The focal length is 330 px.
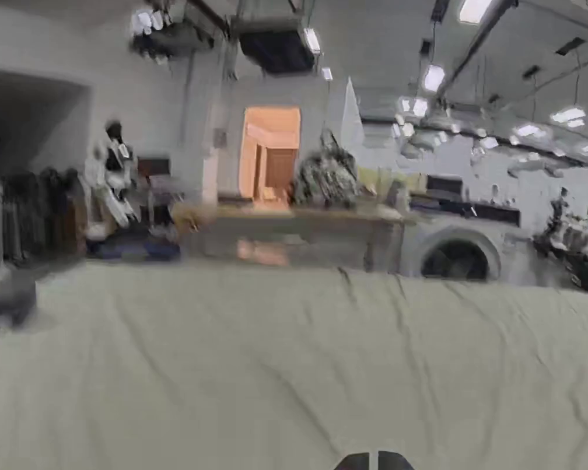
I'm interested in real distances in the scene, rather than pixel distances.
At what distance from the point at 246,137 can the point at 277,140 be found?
65.8 cm

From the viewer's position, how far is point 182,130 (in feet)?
20.067

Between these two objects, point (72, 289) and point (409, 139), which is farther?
point (409, 139)

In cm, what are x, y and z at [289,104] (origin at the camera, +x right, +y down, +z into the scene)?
(-17.1, -261.0, 645.6)

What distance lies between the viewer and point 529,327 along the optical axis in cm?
58.2

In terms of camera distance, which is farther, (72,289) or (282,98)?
(282,98)

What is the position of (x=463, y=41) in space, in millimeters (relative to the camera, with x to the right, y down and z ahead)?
(3696, -4959, 6637)

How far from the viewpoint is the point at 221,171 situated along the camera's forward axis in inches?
268.12

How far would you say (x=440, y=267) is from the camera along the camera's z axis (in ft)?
4.945

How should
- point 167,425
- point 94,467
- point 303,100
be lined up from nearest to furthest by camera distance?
point 94,467 < point 167,425 < point 303,100

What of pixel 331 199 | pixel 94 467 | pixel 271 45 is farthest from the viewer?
pixel 271 45

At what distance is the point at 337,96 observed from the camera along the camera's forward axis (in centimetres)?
625.4

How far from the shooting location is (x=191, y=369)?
1.385 feet

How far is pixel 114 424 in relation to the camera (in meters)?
0.299

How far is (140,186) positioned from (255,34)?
3.033m

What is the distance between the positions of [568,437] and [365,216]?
3.329 feet

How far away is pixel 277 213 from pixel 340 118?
569.4 cm

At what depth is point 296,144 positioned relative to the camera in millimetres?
6653

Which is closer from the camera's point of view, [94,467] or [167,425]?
[94,467]

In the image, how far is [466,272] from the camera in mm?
1479

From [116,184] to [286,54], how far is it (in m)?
3.634

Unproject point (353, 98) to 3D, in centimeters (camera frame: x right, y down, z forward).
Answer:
(115.4, -299.1, 686.1)

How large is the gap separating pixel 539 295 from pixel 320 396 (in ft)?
2.765
